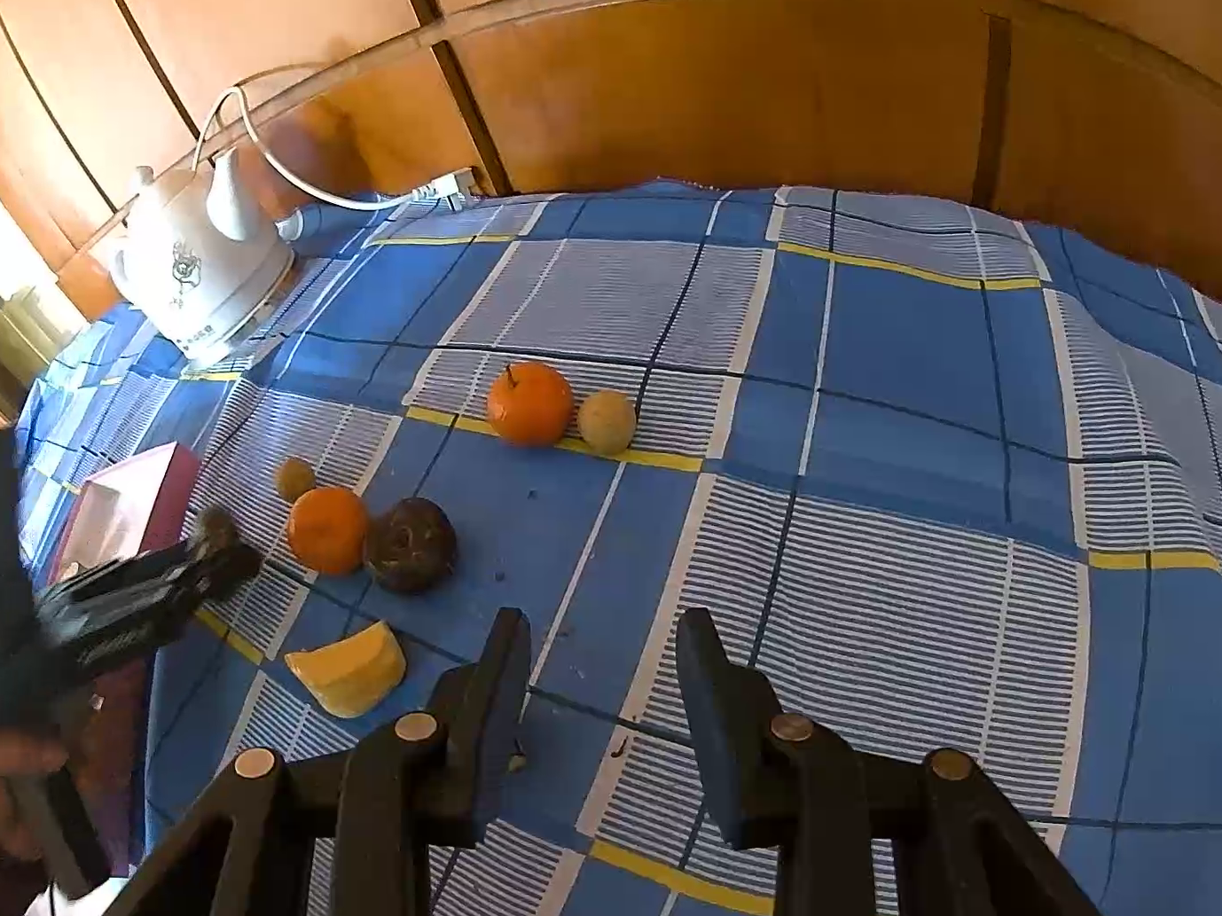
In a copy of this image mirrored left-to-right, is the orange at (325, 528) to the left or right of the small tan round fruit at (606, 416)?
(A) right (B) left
A
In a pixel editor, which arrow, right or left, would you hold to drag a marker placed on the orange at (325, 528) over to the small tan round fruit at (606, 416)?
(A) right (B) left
A
